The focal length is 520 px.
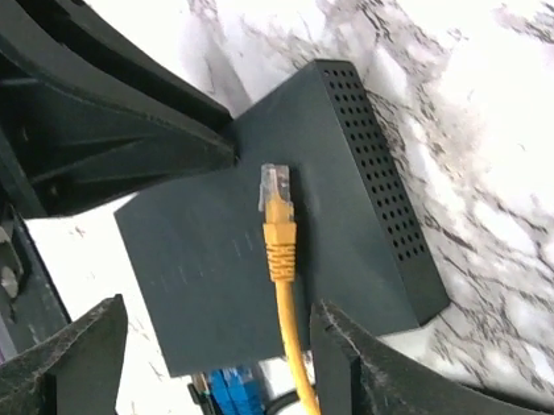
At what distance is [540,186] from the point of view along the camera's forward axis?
0.167 metres

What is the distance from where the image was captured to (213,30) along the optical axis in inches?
9.83

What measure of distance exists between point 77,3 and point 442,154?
0.140 meters

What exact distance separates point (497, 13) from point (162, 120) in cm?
11.4

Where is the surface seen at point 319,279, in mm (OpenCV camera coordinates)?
(16, 28, 197)

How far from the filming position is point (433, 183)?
0.190m

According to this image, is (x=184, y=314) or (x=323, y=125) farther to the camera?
(x=184, y=314)

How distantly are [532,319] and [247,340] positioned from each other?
0.115 m

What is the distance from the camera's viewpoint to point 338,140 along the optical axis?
0.183 meters

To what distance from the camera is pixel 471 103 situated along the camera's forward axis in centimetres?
17.8

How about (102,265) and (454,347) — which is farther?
(102,265)

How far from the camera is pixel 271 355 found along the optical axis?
0.221 metres

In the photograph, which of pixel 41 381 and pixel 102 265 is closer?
pixel 41 381

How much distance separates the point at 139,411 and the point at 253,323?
185 millimetres

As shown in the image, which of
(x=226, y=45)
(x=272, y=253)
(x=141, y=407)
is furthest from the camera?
(x=141, y=407)

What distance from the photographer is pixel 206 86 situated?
0.259 metres

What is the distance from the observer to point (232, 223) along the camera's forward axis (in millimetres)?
225

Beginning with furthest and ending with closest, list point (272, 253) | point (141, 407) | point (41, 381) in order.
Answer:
point (141, 407) → point (272, 253) → point (41, 381)

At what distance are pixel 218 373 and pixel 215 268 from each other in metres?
0.062

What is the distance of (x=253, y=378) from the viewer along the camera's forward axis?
0.848ft

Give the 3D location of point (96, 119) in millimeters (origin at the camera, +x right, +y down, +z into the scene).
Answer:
(-62, -30, 176)

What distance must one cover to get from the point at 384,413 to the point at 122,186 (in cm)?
15.8

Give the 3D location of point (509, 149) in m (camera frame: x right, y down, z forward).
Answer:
(0.074, -0.018, 0.172)
